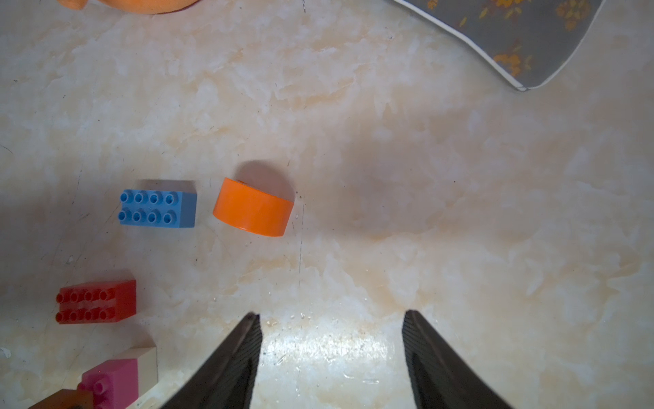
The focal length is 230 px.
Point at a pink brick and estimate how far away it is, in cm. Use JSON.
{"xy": [112, 379], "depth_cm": 18.4}
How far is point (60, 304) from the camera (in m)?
0.221
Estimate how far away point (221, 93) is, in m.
0.236
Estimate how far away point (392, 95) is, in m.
0.211
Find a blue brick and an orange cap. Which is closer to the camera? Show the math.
Blue brick: at (151, 208), depth ≈ 21.6 cm
Orange cap: at (253, 210), depth ≈ 18.5 cm
Comparison: 18.5 < 21.6
Closer to the camera: orange cap
